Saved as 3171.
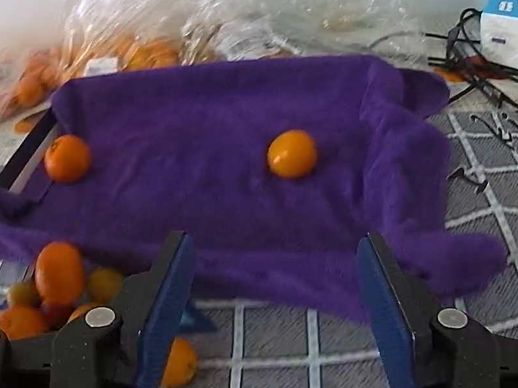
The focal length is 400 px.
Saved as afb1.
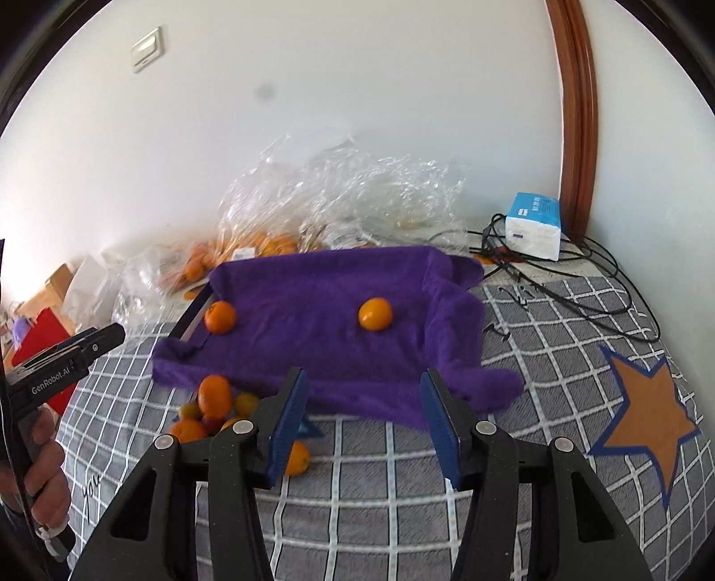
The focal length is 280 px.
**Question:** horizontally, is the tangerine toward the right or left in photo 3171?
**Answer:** left

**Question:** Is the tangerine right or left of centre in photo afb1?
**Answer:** left

